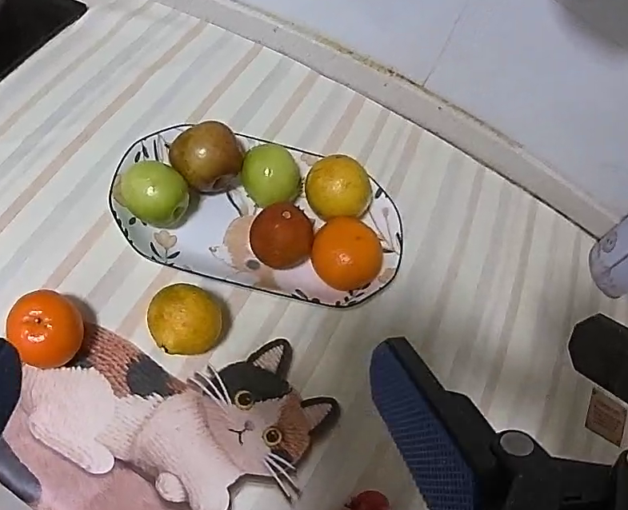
- how far away is the striped mat @ (470, 222) from the spot at pixel (377, 295)
- 16 cm
- Estimate the real-world distance between the spot at pixel (309, 491) and the spot at pixel (74, 414).
- 20 cm
- Please tell me the depth of the spot at pixel (572, 107) as seen from the camera.
- 49 cm
- In terms of distance to the camera, which is greater: the striped mat @ (470, 222) or the spot at pixel (74, 414)?
- the striped mat @ (470, 222)
- what depth is the spot at pixel (153, 233) at
- 42 cm
